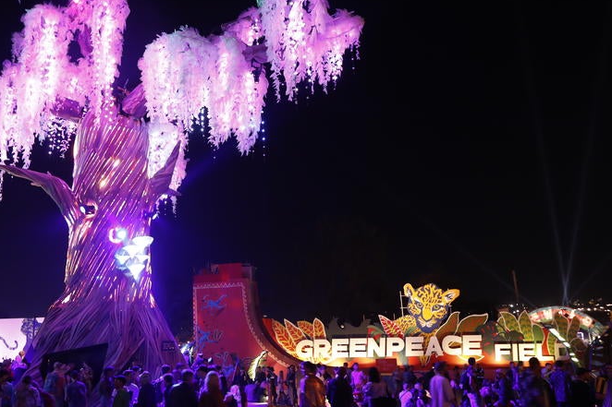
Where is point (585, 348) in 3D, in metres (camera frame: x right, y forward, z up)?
(10.35, 23.48, -5.48)

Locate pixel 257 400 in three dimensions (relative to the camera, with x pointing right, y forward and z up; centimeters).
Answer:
(-202, 2353, -802)

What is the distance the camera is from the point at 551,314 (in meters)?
26.3

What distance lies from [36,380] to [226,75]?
8.40 meters

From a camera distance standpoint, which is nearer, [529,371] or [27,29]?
[529,371]

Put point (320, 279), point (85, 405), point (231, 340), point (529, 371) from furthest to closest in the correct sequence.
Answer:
point (320, 279) → point (231, 340) → point (85, 405) → point (529, 371)

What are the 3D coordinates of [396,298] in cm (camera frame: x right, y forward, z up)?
(651, 4456, -710)

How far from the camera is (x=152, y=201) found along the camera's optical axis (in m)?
16.3

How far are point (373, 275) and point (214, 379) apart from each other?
3574 centimetres

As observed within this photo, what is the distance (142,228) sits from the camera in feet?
51.7

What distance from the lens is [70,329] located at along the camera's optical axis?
14.2m

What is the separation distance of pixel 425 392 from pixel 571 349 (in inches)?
399

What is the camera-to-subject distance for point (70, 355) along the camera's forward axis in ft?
45.3

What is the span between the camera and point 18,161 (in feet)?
53.1

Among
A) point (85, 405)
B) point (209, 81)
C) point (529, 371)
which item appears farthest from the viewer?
point (209, 81)

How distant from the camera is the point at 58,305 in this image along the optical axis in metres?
14.6

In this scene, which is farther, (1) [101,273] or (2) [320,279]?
(2) [320,279]

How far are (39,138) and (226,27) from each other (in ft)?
20.8

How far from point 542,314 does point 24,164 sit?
21.6 metres

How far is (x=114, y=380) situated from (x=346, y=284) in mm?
34838

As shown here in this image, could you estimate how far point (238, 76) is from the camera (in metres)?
14.8

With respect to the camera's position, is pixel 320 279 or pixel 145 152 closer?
pixel 145 152

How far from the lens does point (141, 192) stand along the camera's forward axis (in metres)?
15.9
